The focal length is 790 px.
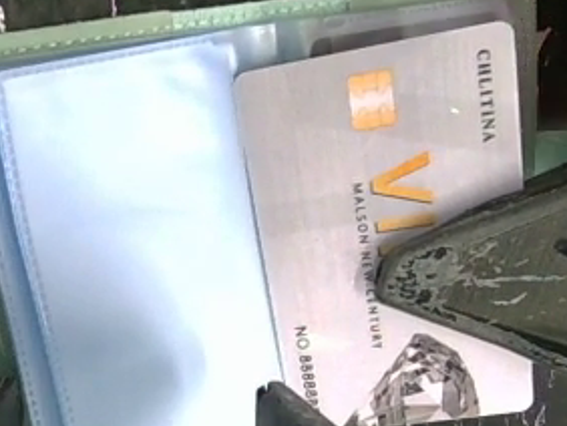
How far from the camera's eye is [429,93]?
170mm

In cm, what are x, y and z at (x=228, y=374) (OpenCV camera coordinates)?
(-1.2, 3.5, 16.6)

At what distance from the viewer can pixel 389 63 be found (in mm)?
170

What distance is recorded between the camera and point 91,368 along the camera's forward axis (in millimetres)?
145

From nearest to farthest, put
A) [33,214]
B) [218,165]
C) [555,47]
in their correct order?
[33,214], [218,165], [555,47]

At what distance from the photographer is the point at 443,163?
0.172 metres

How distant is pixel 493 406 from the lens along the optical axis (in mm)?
183

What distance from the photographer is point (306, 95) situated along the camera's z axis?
0.550 ft

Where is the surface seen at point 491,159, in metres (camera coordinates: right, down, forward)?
(0.042, -0.010, 0.172)

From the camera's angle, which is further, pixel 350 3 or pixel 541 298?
pixel 350 3

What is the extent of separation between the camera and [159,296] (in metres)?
0.154

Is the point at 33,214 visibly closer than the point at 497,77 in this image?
Yes

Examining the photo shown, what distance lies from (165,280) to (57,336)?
25mm

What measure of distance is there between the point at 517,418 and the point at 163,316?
0.451 ft

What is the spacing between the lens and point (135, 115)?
15.1cm

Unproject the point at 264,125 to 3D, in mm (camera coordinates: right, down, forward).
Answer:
(-4, -18, 166)

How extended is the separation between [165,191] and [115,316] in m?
0.027

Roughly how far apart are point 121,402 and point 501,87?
99mm

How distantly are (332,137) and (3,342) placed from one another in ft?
0.260

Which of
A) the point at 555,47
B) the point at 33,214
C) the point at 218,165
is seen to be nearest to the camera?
the point at 33,214

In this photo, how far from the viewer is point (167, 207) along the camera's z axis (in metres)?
0.155

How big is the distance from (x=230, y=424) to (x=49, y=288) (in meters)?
0.052

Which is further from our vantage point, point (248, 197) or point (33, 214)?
point (248, 197)
